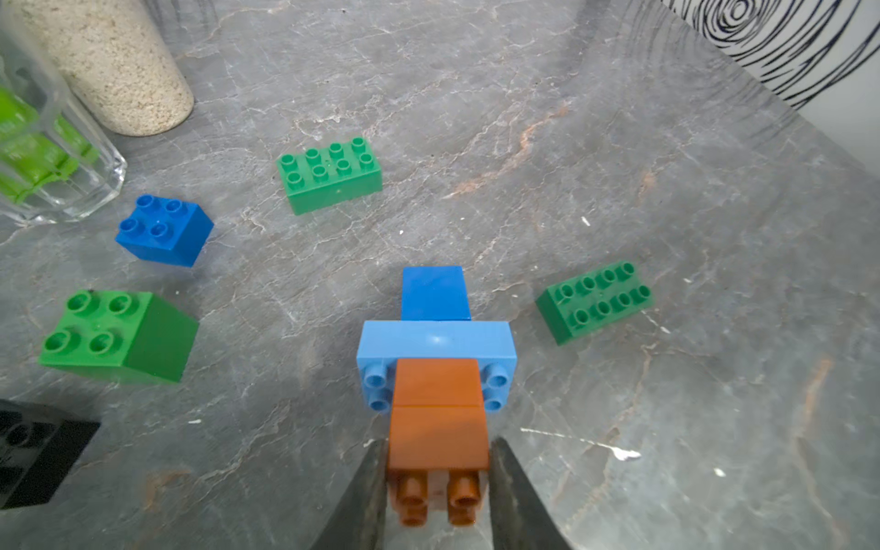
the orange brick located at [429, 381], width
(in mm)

The breadth of the orange brick located at [429, 381] is about 17 mm.

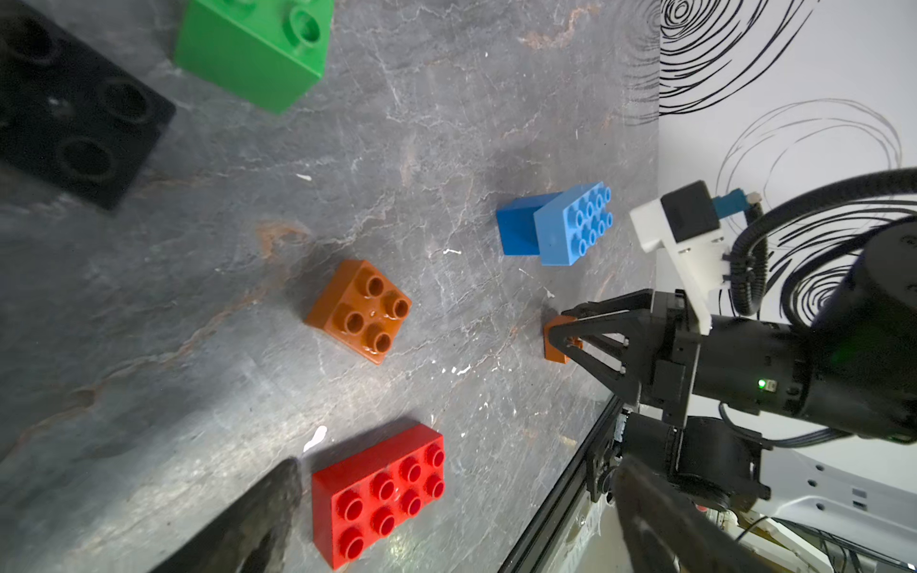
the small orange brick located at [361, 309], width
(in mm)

The breadth of the small orange brick located at [361, 309] is about 35 mm.

